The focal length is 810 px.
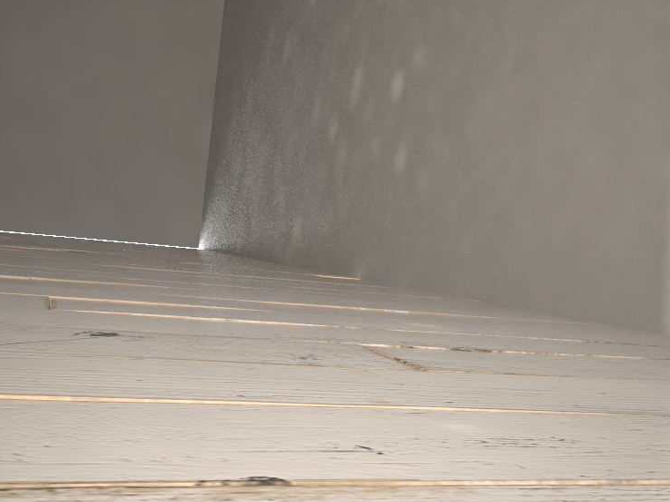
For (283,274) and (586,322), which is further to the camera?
(283,274)

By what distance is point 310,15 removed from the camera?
3551 mm

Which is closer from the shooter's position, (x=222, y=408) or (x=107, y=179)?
(x=222, y=408)

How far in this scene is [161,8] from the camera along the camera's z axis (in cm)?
541

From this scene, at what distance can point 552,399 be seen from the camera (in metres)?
0.63

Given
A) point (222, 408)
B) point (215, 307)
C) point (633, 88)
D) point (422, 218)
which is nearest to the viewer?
point (222, 408)

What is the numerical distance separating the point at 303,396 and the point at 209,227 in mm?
4803

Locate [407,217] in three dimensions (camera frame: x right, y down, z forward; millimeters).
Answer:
(216, -102, 2427)

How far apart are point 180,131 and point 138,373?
5.11m

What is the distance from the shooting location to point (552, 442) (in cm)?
47

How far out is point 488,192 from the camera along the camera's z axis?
78.6 inches

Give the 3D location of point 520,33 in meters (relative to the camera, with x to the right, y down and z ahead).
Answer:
(0.45, -0.52, 1.91)

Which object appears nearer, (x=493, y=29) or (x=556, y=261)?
(x=556, y=261)

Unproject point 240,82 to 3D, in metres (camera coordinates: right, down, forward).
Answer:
(-0.57, -1.02, 4.79)

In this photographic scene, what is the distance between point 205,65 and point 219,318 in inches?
190

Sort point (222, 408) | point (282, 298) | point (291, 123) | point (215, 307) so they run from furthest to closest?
point (291, 123), point (282, 298), point (215, 307), point (222, 408)

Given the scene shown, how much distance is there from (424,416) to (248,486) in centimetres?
20

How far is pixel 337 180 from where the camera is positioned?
303cm

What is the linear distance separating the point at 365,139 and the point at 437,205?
63cm

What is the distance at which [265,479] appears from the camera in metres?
0.34

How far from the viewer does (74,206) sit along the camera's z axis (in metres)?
5.27

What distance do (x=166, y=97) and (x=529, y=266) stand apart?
4116 millimetres

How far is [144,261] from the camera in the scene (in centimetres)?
253
